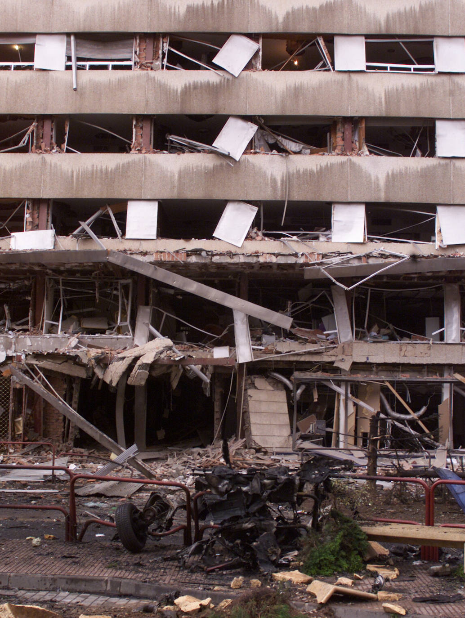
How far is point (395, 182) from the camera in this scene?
62.2 ft

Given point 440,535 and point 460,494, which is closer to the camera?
point 440,535

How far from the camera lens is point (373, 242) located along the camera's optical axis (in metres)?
19.0

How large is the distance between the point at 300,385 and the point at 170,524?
10.3 metres

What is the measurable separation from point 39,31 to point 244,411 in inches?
579

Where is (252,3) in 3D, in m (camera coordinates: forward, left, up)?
(19.56, -0.68, 10.42)

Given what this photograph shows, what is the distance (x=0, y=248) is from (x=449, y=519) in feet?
51.9

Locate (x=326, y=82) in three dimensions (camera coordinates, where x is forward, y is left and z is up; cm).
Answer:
(1939, -319, 768)

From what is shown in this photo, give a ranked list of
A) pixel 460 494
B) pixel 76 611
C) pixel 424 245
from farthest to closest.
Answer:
pixel 424 245 > pixel 460 494 > pixel 76 611

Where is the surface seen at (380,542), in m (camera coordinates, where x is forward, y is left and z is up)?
(7.55, -1.95, -3.07)

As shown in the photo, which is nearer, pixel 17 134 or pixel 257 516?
pixel 257 516

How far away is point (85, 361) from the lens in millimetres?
16609

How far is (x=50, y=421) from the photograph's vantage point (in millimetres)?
18453

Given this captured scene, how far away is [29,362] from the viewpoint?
1719 cm

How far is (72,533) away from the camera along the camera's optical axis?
7.72 m

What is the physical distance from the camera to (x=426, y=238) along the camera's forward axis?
861 inches

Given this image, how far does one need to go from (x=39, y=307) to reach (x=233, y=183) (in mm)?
7627

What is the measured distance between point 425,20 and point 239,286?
1108 centimetres

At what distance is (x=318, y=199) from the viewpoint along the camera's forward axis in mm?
18812

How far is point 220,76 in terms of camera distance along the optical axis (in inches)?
766

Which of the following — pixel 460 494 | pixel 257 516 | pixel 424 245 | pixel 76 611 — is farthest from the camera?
pixel 424 245

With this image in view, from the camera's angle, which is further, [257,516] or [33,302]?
[33,302]

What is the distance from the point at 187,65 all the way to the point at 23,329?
11.4m
